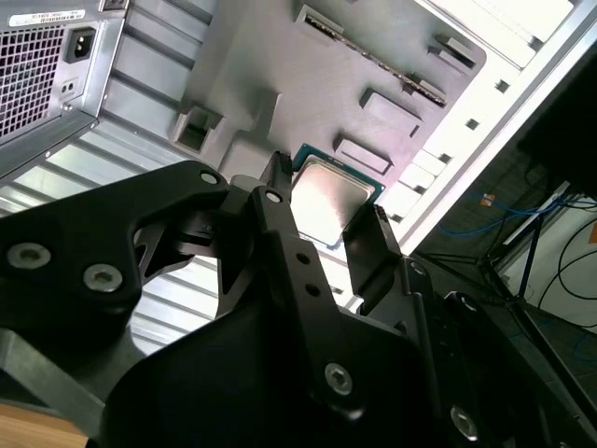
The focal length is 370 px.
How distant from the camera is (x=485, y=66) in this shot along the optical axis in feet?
1.055

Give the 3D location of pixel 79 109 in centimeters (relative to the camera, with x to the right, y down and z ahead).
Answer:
(-19.5, -10.1, 32.7)

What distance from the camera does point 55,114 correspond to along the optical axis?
0.949ft

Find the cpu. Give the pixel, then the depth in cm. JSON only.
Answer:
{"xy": [333, 198], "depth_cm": 15.4}

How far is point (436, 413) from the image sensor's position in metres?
0.068

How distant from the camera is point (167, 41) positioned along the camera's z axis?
0.311 metres

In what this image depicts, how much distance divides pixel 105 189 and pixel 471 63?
0.992ft

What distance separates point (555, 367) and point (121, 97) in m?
1.215

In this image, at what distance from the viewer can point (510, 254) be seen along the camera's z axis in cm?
131.7

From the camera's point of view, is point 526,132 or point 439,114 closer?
point 439,114

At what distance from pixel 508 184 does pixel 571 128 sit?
26.4cm

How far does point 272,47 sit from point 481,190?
123.1 centimetres

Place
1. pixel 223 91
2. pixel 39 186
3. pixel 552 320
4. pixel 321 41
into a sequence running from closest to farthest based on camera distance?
pixel 321 41 < pixel 223 91 < pixel 39 186 < pixel 552 320

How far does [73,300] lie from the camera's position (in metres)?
0.060

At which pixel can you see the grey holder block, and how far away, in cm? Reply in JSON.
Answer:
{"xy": [308, 75], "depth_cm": 32.0}

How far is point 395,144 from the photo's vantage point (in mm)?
352

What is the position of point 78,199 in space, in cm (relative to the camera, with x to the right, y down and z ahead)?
(-4.7, -0.5, 7.9)

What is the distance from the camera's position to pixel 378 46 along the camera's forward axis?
0.307 meters

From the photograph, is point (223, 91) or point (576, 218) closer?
point (223, 91)
